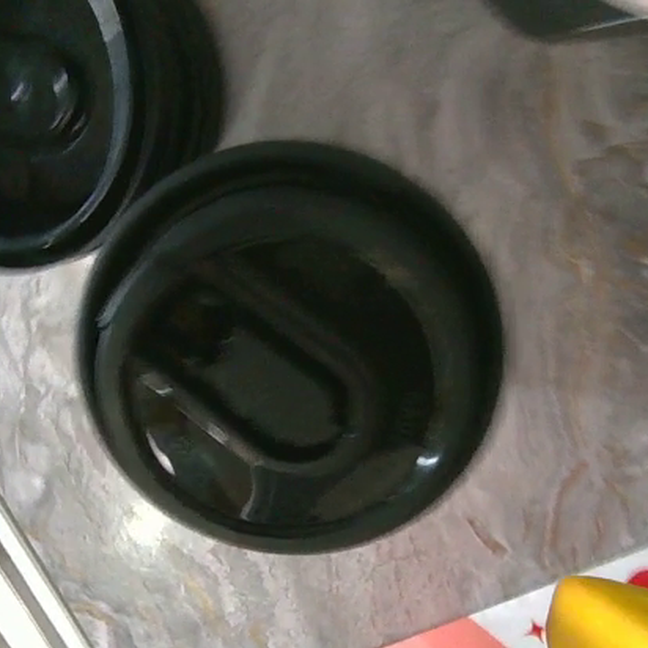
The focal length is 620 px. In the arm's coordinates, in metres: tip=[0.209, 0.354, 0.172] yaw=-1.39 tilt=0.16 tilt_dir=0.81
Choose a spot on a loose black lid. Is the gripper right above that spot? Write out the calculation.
Loose black lid: pixel (22, 120)
Where the gripper would land: (272, 505)
Offset right in the picture ≈ -0.069 m
Offset up in the picture ≈ 0.080 m
Picture right, in the arm's axes = (cos(yaw), sin(yaw)) = (cos(-1.39), sin(-1.39)) = (0.180, -0.984)
Picture up, in the arm's axes = (-sin(yaw), cos(yaw)) = (0.984, 0.180)
Move = offset right × picture right + offset up × picture up = -0.069 × (0.180, -0.984) + 0.080 × (0.984, 0.180) = (0.066, 0.082) m
Target = tip + move = (0.209, 0.354) + (0.066, 0.082) = (0.275, 0.436) m
Length of the move = √(0.066² + 0.082²) = 0.105 m
Lined up (within 0.02 m)? 0.105 ≥ 0.02, so no
